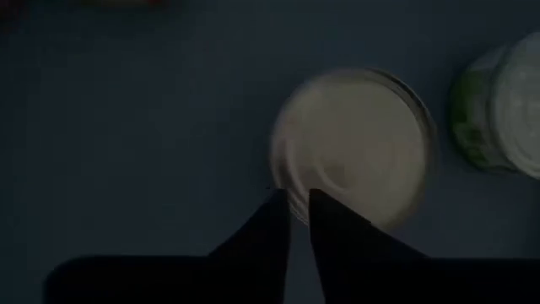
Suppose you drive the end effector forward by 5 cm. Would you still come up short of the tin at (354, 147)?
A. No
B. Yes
A. No
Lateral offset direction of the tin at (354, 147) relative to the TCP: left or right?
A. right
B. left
A. right
